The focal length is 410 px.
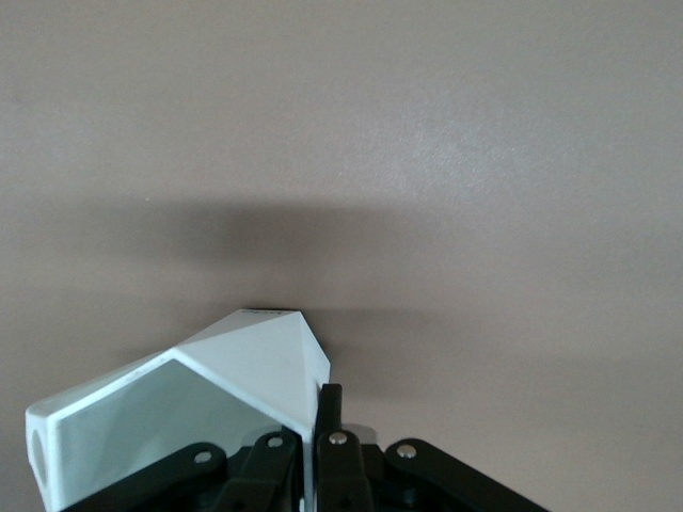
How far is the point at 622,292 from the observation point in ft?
0.672

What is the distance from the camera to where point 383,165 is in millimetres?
202

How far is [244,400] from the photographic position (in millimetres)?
135

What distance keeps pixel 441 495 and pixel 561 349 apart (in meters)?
0.148

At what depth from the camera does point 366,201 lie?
0.205 metres

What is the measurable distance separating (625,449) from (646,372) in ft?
0.144

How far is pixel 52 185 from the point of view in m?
0.211

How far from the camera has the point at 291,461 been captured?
110 mm

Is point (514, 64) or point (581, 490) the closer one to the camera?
point (514, 64)

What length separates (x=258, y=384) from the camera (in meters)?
0.141

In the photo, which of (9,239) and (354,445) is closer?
(354,445)

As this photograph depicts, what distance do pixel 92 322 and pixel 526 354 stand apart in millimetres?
231

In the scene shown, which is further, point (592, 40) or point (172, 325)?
point (172, 325)

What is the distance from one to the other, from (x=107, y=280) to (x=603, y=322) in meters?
0.258

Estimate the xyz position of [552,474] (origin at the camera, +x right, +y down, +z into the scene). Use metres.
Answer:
(0.113, 0.117, 0.222)

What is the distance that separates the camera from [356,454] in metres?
0.109

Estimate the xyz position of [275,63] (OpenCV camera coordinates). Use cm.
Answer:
(-3.3, -9.3, 19.6)

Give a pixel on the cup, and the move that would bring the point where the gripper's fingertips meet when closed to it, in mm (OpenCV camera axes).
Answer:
(203, 400), offset (-51, 3, 18)
